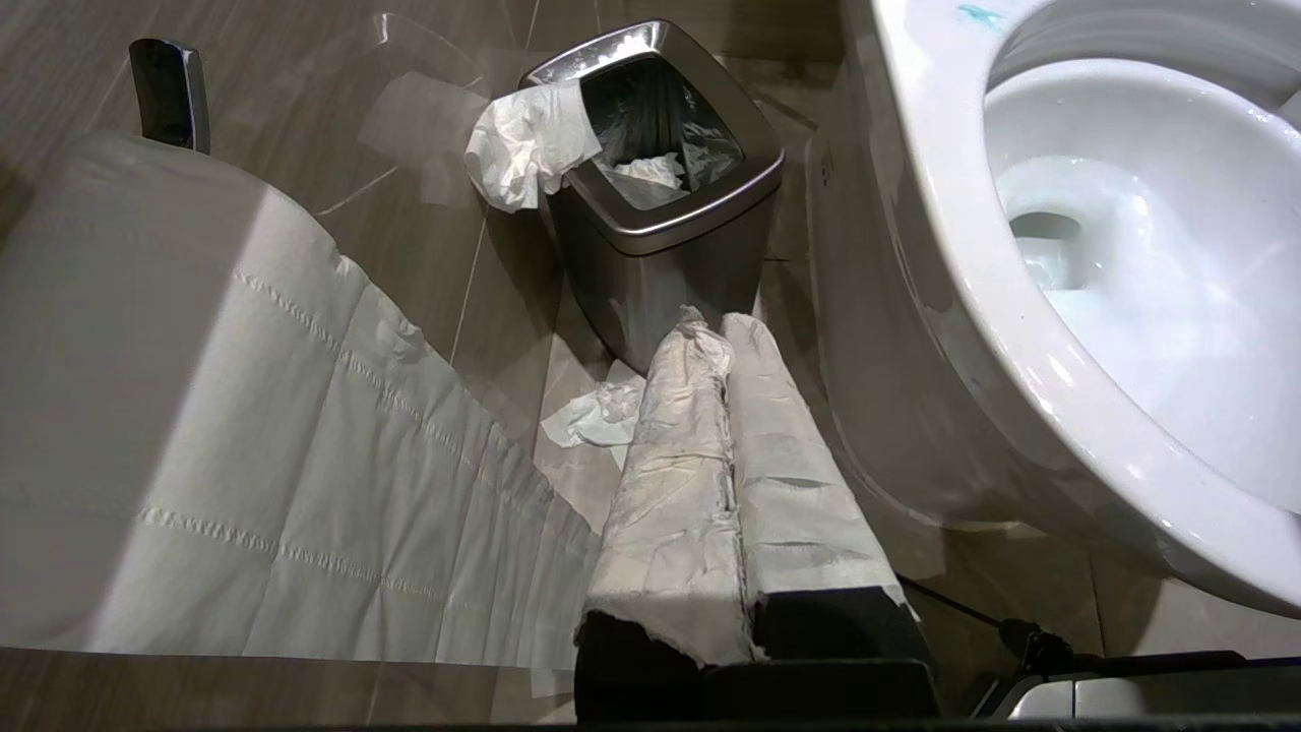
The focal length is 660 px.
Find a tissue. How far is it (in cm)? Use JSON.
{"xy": [535, 140], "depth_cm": 55.2}
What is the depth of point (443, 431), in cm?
24.9
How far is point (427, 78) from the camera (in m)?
0.435
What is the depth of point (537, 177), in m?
0.560
